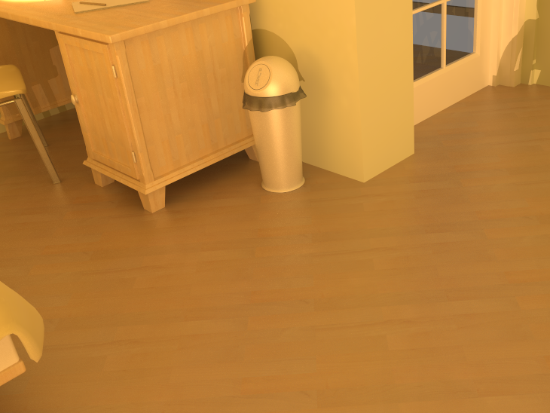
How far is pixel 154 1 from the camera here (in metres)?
2.76

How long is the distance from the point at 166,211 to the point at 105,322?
689 millimetres

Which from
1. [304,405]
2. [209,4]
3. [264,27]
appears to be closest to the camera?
[304,405]

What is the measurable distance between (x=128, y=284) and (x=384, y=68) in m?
1.26

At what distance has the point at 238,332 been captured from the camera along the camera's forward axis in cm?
197

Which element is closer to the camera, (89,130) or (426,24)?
(89,130)

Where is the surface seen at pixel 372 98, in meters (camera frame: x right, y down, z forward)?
(0.38, -0.42, 2.59)

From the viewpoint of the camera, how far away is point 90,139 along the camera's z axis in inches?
111

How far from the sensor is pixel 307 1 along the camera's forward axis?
8.33 ft

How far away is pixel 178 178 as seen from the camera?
269 cm

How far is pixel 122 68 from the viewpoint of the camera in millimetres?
2404

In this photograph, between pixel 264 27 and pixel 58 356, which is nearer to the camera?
pixel 58 356

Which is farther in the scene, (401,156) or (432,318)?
(401,156)

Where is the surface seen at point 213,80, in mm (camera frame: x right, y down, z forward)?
(-249, -513, 2722)

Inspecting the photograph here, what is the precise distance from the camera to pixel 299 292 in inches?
83.0

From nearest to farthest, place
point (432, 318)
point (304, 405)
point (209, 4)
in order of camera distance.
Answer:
point (304, 405) → point (432, 318) → point (209, 4)

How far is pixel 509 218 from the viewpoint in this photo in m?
2.35

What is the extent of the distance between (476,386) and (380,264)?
60cm

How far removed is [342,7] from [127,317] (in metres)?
1.32

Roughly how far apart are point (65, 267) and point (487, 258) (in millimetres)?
1453

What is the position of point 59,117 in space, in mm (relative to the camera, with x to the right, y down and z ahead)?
(-1207, -498, 3805)

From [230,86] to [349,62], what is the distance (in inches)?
21.5

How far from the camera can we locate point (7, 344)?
5.29 feet
